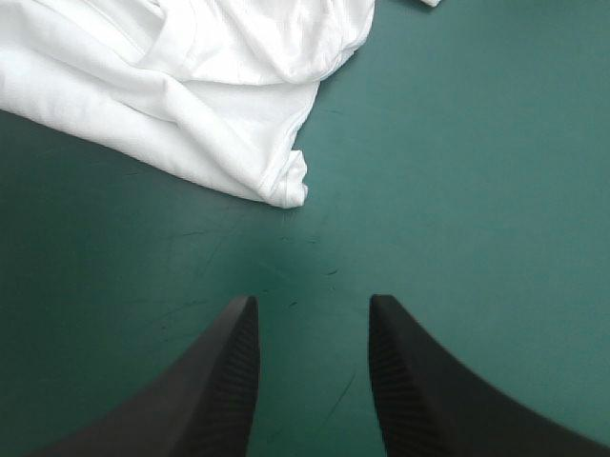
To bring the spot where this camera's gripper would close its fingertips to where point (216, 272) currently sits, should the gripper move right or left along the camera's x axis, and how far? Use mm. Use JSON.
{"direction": "left", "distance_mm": 56}

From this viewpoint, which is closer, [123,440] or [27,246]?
[123,440]

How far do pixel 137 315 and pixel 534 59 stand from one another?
30.8 cm

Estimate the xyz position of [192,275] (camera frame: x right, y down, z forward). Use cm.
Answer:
(-6.9, 4.3, 29.2)

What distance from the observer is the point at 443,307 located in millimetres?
305

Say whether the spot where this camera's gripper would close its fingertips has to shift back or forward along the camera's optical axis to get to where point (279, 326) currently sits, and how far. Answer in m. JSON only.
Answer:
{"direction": "forward", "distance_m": 0.173}

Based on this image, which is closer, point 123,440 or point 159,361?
point 123,440

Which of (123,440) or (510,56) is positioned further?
(510,56)

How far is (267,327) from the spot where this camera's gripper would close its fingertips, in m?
0.180

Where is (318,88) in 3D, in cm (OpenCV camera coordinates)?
(0.9, -7.7, 30.6)

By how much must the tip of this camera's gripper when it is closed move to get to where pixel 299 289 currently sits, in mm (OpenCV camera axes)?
(-4, 21, 176)

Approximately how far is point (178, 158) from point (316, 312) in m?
0.130

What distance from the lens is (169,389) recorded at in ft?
0.257

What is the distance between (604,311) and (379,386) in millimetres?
273

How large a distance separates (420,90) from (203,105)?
0.142 m

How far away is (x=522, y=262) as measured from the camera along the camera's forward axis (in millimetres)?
310

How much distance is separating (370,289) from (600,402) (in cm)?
16.6

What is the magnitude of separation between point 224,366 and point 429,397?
3.6cm

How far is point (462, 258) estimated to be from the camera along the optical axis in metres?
0.308

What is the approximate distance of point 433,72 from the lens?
0.315m

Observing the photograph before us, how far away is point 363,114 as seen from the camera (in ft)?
1.014

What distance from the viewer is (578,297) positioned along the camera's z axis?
0.311 meters

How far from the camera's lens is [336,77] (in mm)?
309

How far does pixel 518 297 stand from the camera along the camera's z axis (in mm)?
308

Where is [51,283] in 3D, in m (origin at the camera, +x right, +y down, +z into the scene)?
(-0.151, 0.046, 0.285)
